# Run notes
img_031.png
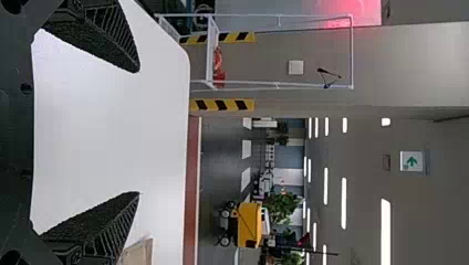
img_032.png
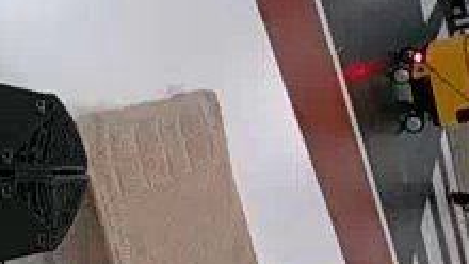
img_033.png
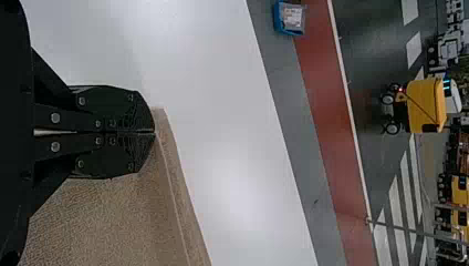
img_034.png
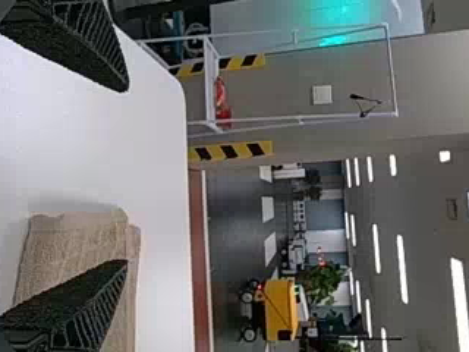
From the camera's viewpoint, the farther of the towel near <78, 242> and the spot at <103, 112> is the spot at <103, 112>.
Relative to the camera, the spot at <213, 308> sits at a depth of 3.35 meters.
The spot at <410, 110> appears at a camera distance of 1.96 meters.
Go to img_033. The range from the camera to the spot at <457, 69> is 6.90 meters.
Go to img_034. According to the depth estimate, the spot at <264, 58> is 2.23 meters from the camera.
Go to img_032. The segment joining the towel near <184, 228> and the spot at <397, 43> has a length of 4.89 meters.
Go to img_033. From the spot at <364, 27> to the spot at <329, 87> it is 1.55 meters.
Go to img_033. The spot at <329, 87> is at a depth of 2.50 meters.
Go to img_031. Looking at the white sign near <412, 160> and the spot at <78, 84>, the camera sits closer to the spot at <78, 84>.
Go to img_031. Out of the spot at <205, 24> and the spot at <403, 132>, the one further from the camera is the spot at <403, 132>.
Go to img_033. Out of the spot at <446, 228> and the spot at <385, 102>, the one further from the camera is the spot at <446, 228>.
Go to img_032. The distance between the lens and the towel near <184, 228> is 0.39 meters.
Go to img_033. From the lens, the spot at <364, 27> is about 3.34 meters away.
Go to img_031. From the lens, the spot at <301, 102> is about 2.07 meters away.
